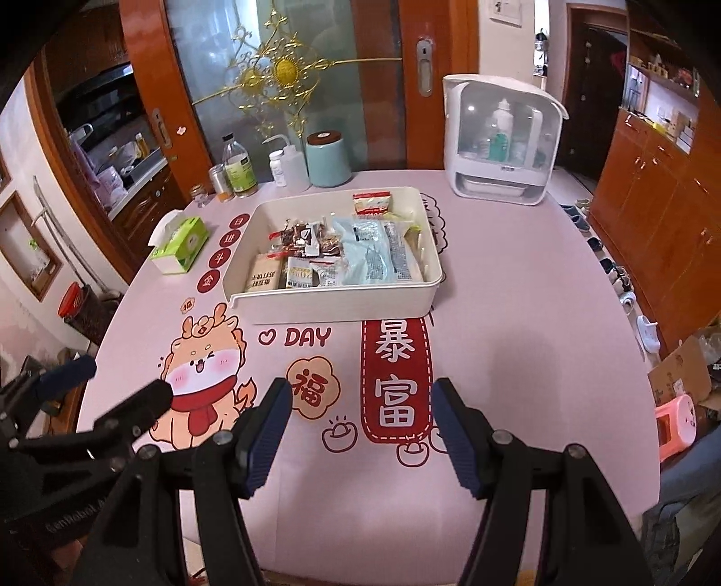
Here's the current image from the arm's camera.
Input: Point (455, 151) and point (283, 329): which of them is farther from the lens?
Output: point (455, 151)
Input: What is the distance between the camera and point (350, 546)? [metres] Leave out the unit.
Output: 0.232
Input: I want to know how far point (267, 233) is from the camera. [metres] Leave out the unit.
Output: 0.530
